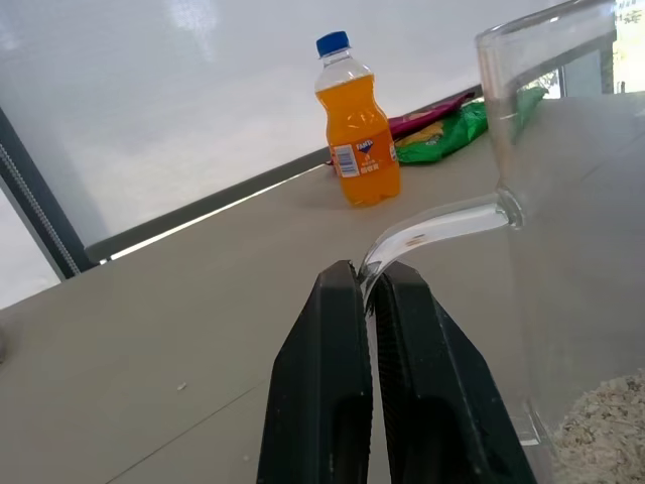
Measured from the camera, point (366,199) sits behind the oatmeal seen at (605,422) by 28.0 cm.
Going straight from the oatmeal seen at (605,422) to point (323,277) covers 10.1 cm.
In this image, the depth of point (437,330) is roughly 6.8 cm.
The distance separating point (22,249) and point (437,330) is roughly 72.5 cm.
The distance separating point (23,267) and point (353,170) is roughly 55.2 cm.
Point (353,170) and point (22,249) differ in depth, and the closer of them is point (353,170).
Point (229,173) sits 70.4 cm from the camera.
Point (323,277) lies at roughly 8.2 cm from the camera.
